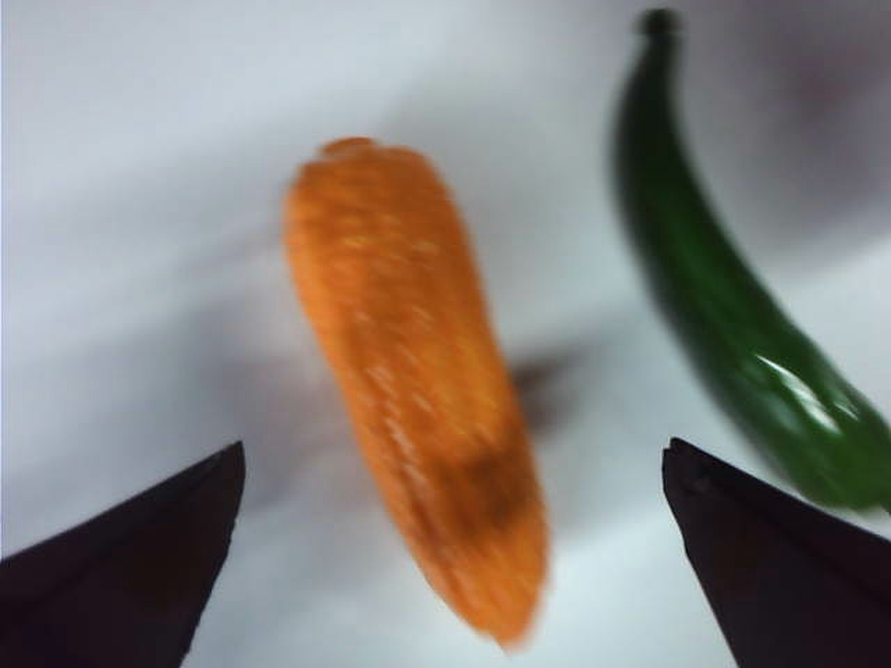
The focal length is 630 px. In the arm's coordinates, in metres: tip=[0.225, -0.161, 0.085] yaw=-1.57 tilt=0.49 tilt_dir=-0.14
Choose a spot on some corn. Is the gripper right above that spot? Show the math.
Corn: pixel (419, 377)
Spot straight below the gripper: (452, 458)
Offset right in the picture ~ -0.007 m
Offset up in the picture ~ 0.018 m
Picture right, in the arm's axes = (cos(yaw), sin(yaw)) = (cos(-1.57), sin(-1.57)) = (0.001, -1.000)
Picture up, in the arm's axes = (-sin(yaw), cos(yaw)) = (1.000, 0.001)
Move = offset right * picture right + offset up * picture up = -0.007 * (0.001, -1.000) + 0.018 * (1.000, 0.001) = (0.018, 0.007) m
Goal = tip + move = (0.225, -0.161) + (0.018, 0.007) = (0.243, -0.154) m
Length of the move = sqrt(0.018**2 + 0.007**2) = 0.019 m
Lined up (within 0.02 m)? 0.019 < 0.02, so yes
